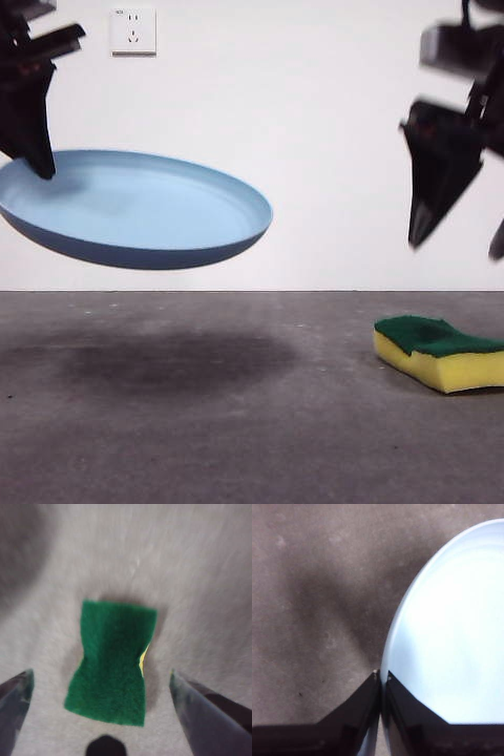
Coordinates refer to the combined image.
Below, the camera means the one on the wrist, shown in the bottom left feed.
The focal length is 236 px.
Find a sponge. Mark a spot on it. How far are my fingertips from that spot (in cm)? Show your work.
Where the fingertips would meet: at (101, 674), depth: about 13.4 cm
Sponge: at (112, 662), depth: about 19.8 cm
Ahead = object depth - fingertip depth = 19.8 - 13.4 = 6.4 cm
Right of the fingertips: about 0.8 cm
Down from the fingertips: about 0.2 cm
Straight-line distance = sqrt(ahead^2 + right^2 + down^2) = sqrt(6.4^2 + 0.8^2 + 0.2^2) = 6.5 cm
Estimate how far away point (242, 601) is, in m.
0.229
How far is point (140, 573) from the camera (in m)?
0.245
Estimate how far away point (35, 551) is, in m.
0.264
